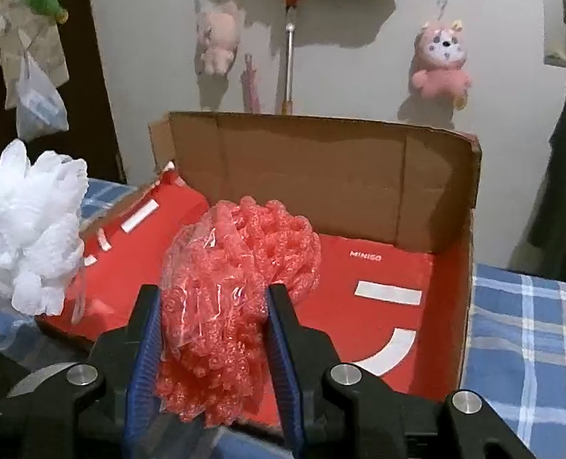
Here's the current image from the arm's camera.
Depth of the surface at x=514, y=341 from the viewer?
Approx. 31.4cm
Tell me: the surface at x=304, y=229 or the surface at x=1, y=113, which is nearer the camera?
The surface at x=304, y=229
Estimate the distance from the camera to the surface at x=41, y=132.
Approx. 127.3cm
Of the surface at x=80, y=118 and the surface at x=395, y=293, which one is farther from the camera?
The surface at x=80, y=118
Tell me the distance from the viewpoint to the surface at x=284, y=316.
Approx. 10.4cm
